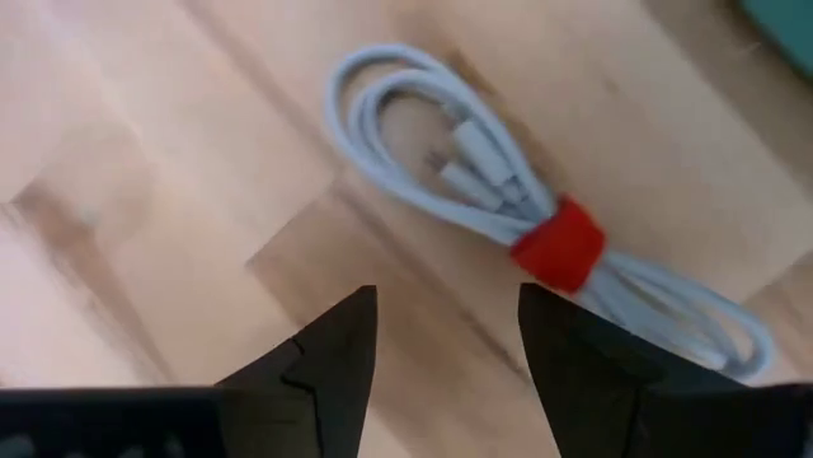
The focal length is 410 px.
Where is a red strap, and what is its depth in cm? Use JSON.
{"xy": [557, 252], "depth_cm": 10.5}
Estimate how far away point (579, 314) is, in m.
0.084
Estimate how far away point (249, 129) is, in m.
0.120
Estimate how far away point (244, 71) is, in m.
0.119
